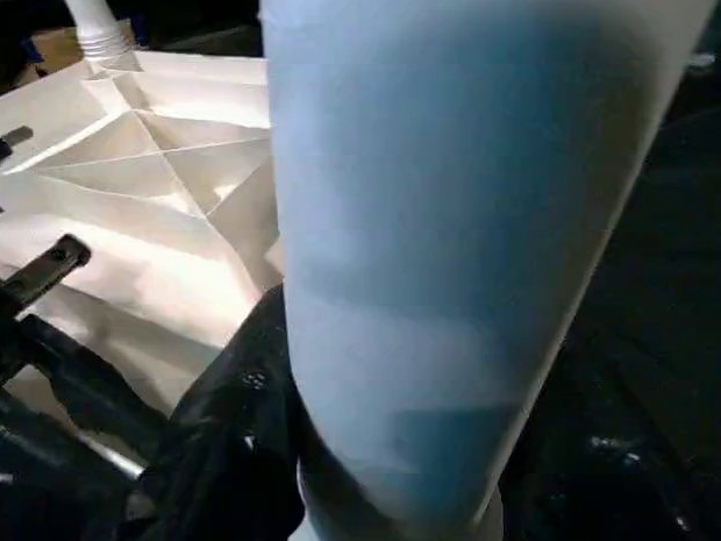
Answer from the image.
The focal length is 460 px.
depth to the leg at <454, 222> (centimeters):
4.7
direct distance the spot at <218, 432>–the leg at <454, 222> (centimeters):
4.2
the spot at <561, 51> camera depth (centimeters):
3.9
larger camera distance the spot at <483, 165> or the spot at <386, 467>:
spot at <386, 467>
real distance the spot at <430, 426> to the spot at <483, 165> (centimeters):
3.7
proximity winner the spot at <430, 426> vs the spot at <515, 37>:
spot at <515, 37>
